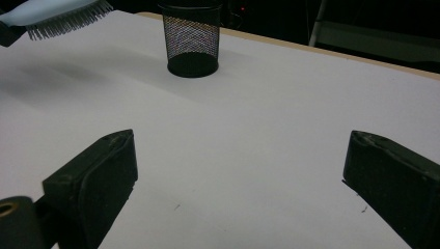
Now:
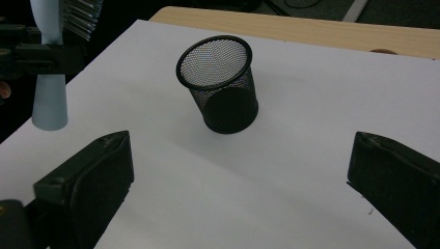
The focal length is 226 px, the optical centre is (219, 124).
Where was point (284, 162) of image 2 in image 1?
[236, 96]
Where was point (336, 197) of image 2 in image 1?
[277, 118]
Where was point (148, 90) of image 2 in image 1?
[117, 47]
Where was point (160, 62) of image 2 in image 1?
[133, 34]
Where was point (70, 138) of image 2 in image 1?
[13, 64]
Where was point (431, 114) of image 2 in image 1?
[346, 83]
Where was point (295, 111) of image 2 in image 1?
[248, 72]
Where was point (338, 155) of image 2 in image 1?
[281, 96]
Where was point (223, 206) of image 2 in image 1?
[175, 118]
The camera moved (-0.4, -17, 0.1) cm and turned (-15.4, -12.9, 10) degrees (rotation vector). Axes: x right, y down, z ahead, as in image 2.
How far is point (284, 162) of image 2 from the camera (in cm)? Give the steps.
Match in image 1: (236, 96)
Lens distortion: small
Without the rotation = (236, 96) rotated by (15.4, 12.9, -10) degrees = (281, 20)
Parallax in y = 20 - 162 = -142 px
Pixels from centre = 20 - 124 = -104 px
Depth = (focal length * move down - pixels from centre * move ahead) / parallax = (226 * (-17) - (-104) * 0.1) / (-142) = (-3842 - (-10.4)) / (-142) = -3831.6 / (-142) = 27.0 cm
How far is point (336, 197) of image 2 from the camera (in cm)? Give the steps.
Match in image 1: (277, 118)
Lens distortion: small
Without the rotation = (277, 118) rotated by (15.4, 12.9, -10) degrees = (333, 35)
Parallax in y = 35 - 197 = -162 px
Pixels from centre = 35 - 124 = -89 px
Depth = (focal length * move down - pixels from centre * move ahead) / parallax = (226 * (-17) - (-89) * 0.1) / (-162) = (-3842 - (-8.9)) / (-162) = -3833.1 / (-162) = 23.7 cm
